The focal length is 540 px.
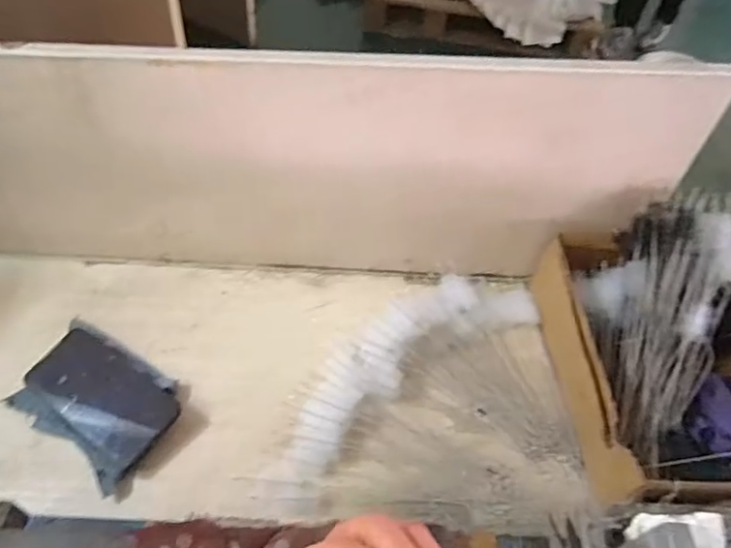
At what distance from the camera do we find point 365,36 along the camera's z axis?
102.89 inches

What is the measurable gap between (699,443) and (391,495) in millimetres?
300

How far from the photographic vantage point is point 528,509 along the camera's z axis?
50.6cm

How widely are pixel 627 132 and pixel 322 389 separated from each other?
39.3 cm

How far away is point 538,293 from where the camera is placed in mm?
638

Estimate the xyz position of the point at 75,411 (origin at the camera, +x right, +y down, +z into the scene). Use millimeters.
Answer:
(-288, 137, 516)

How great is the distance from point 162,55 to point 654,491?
1.806ft

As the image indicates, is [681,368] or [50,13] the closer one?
[681,368]

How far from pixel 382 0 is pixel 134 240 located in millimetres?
2272

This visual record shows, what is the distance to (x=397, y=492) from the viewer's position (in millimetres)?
511

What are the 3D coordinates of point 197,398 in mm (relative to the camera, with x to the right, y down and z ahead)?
(-175, 130, 551)

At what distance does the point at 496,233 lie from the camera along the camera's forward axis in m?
0.638

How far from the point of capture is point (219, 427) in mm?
539

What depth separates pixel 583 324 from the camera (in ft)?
1.751

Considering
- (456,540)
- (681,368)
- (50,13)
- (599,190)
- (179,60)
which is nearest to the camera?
(456,540)

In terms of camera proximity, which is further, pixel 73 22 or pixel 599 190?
pixel 73 22

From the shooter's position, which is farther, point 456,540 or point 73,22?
point 73,22

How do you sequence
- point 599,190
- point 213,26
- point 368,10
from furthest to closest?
point 368,10 → point 213,26 → point 599,190

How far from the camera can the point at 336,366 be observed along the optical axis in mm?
556

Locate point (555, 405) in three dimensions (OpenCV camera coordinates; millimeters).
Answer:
(197, 137, 575)

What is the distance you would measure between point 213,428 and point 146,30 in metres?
1.829

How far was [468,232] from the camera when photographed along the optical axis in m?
0.640

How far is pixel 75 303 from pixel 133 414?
0.174 metres
